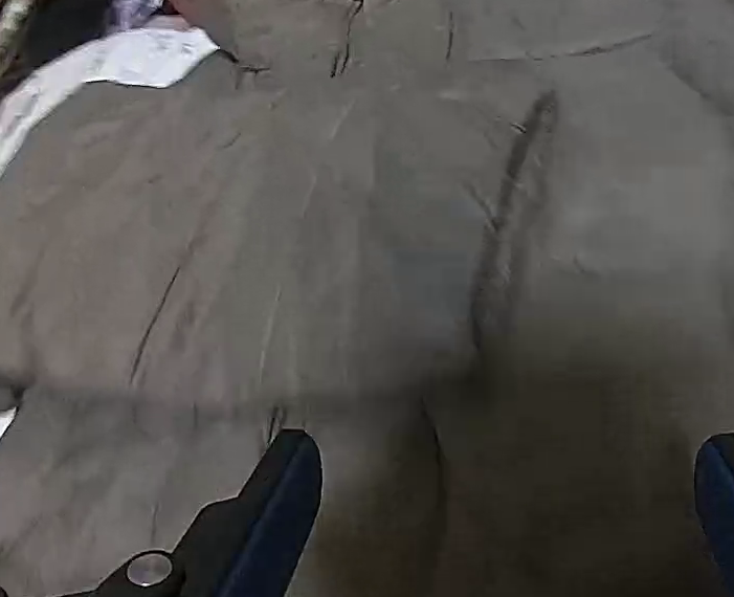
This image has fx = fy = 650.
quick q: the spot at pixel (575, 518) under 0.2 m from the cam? Yes
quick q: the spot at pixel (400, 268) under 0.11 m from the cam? No
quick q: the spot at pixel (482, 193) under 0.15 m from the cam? No
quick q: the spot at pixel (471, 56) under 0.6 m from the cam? Yes
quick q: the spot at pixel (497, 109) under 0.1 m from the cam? No
